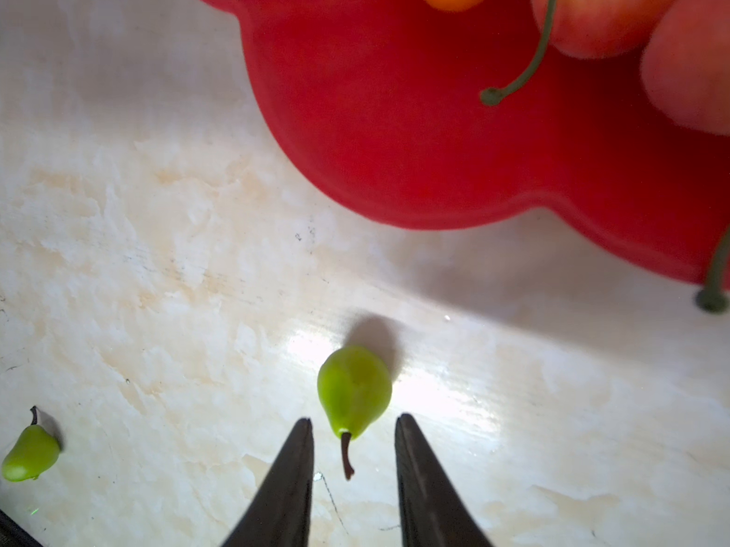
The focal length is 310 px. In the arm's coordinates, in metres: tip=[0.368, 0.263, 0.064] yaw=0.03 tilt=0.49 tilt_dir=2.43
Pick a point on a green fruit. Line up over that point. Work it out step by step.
Green fruit: at (355, 379)
Where the gripper would land: (382, 376)
Error right in the image ≈ -0.009 m
Error up in the image ≈ 0.000 m
Image right, in the arm's axes = (cos(yaw), sin(yaw)) = (cos(0.03), sin(0.03)) = (1.000, 0.030)
Image up, in the arm's axes = (-sin(yaw), cos(yaw)) = (-0.030, 1.000)
Move = error right × image right + error up × image up = -0.009 × (1.000, 0.030) + 0.000 × (-0.030, 1.000) = (-0.009, 0.000) m
Goal = tip + move = (0.368, 0.263) + (-0.009, 0.000) = (0.359, 0.263) m
Length of the move = √((-0.009)² + 0.000²) = 0.009 m
Lined up before moving (within 0.02 m)? 0.009 < 0.02, so yes
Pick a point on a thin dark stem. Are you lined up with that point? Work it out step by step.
Thin dark stem: at (491, 99)
Where the gripper would land: (382, 376)
Error right in the image ≈ 0.035 m
Error up in the image ≈ 0.086 m
Image right, in the arm's axes = (cos(yaw), sin(yaw)) = (cos(0.03), sin(0.03)) = (1.000, 0.030)
Image up, in the arm's axes = (-sin(yaw), cos(yaw)) = (-0.030, 1.000)
Move = error right × image right + error up × image up = 0.035 × (1.000, 0.030) + 0.086 × (-0.030, 1.000) = (0.032, 0.087) m
Goal = tip + move = (0.368, 0.263) + (0.032, 0.087) = (0.400, 0.350) m
Length of the move = √(0.032² + 0.087²) = 0.093 m
Lined up (within 0.02 m)? 0.093 ≥ 0.02, so no
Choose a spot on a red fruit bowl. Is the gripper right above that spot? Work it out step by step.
Red fruit bowl: at (370, 69)
Where the gripper would land: (382, 376)
Error right in the image ≈ 0.001 m
Error up in the image ≈ 0.100 m
Image right, in the arm's axes = (cos(yaw), sin(yaw)) = (cos(0.03), sin(0.03)) = (1.000, 0.030)
Image up, in the arm's axes = (-sin(yaw), cos(yaw)) = (-0.030, 1.000)
Move = error right × image right + error up × image up = 0.001 × (1.000, 0.030) + 0.100 × (-0.030, 1.000) = (-0.002, 0.100) m
Goal = tip + move = (0.368, 0.263) + (-0.002, 0.100) = (0.366, 0.363) m
Length of the move = √((-0.002)² + 0.100²) = 0.100 m
Lined up (within 0.02 m)? 0.100 ≥ 0.02, so no
